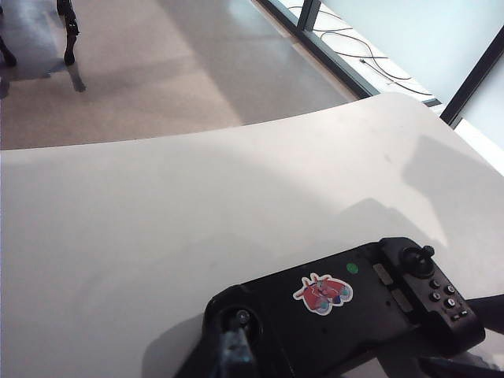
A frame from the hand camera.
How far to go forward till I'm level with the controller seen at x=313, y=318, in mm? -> Still 127 mm.
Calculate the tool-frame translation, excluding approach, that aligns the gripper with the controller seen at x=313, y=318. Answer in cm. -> Move 5.0 cm right and 13.9 cm down.
